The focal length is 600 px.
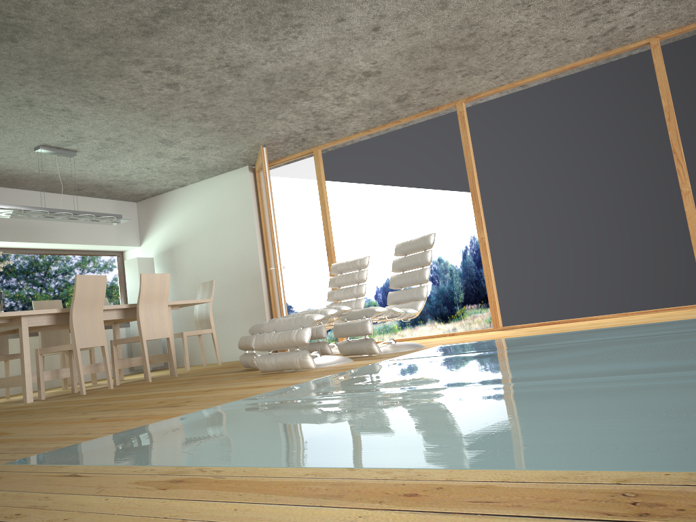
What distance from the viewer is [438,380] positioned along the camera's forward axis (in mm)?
2617

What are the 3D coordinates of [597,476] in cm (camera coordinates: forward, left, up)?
(99, -41, -38)

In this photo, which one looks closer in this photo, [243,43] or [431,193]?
[243,43]

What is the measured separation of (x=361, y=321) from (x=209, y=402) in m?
1.97

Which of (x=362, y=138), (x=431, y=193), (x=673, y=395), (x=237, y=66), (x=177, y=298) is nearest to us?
(x=673, y=395)

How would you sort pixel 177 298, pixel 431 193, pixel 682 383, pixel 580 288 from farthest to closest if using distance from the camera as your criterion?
pixel 177 298 > pixel 431 193 > pixel 580 288 > pixel 682 383

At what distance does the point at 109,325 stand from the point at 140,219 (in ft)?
5.34

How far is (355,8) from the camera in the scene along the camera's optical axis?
421cm

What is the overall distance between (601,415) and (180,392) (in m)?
3.04

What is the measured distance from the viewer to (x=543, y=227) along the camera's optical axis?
591cm

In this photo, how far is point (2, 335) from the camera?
620 cm

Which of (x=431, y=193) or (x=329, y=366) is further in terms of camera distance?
(x=431, y=193)

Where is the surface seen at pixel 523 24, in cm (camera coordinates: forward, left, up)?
(483, -140, 175)

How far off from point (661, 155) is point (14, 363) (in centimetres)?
718

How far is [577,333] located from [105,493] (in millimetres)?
3610

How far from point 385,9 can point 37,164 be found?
14.4ft

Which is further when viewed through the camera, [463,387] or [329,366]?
[329,366]

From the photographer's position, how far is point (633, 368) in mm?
2169

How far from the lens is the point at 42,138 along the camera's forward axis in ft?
19.1

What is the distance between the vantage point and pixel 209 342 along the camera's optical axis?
8.00 m

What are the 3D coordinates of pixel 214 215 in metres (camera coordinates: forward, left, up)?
(8.04, 1.78, 0.37)

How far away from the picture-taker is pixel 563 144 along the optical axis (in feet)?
19.1

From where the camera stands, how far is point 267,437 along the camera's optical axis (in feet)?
5.86
